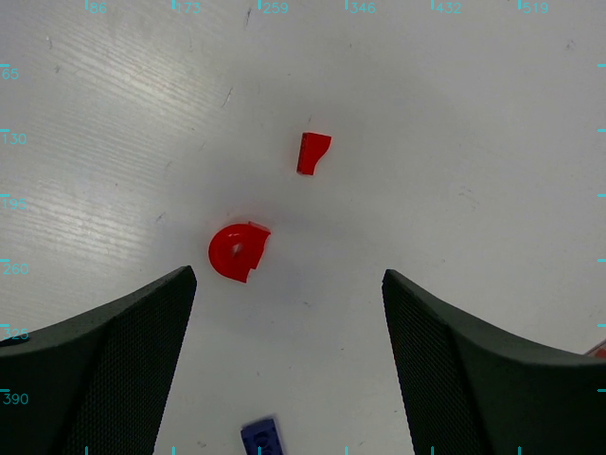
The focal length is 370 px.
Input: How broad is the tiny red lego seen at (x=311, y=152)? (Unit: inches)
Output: 0.7 inches
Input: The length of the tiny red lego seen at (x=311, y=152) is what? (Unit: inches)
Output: 1.2 inches, roughly.
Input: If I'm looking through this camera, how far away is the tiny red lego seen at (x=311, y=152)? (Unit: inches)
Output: The camera is 11.1 inches from the tiny red lego seen at (x=311, y=152).
